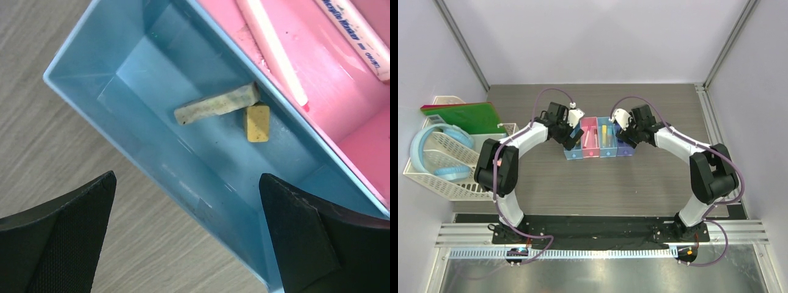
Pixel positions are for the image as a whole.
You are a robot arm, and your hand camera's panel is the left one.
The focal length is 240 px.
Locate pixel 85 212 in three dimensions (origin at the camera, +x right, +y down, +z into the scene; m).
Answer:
(-0.049, 0.029, 0.107)

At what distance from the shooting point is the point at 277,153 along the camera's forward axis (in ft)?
0.594

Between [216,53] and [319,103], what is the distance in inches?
3.26

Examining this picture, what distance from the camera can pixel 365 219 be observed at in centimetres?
7.5

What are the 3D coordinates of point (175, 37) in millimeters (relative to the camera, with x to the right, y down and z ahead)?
(-14, -77, 166)

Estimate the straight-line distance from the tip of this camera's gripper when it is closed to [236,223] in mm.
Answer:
44

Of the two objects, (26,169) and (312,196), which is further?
(26,169)

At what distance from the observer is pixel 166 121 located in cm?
18.2

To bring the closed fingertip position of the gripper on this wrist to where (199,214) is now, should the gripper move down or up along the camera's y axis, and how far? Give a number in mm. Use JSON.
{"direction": "down", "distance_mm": 18}

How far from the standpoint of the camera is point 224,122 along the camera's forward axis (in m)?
0.175

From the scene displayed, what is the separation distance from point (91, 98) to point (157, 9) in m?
0.073

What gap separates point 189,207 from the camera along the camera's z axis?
0.127m

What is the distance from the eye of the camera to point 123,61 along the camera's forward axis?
0.173 meters

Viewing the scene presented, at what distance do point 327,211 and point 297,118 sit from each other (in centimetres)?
4.0

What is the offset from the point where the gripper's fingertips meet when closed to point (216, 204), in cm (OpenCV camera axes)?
(1.7, 1.8, 0.4)

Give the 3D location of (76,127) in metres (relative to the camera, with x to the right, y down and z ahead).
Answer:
(-0.098, -0.017, 0.196)

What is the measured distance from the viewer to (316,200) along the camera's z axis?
9.9 centimetres

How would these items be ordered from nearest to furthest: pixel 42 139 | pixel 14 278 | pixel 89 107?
pixel 14 278 → pixel 89 107 → pixel 42 139

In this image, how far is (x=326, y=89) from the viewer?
0.167 meters

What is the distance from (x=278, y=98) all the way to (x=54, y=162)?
0.632ft

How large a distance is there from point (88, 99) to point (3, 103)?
0.397ft

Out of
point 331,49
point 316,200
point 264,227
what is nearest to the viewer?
point 316,200

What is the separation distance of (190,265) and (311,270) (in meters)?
0.157

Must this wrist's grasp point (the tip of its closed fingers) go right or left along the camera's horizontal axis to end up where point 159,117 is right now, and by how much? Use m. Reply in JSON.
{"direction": "left", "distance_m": 0.024}

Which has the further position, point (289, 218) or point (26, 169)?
point (26, 169)

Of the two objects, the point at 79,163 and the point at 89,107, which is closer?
the point at 89,107

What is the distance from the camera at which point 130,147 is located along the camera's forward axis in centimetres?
12.8
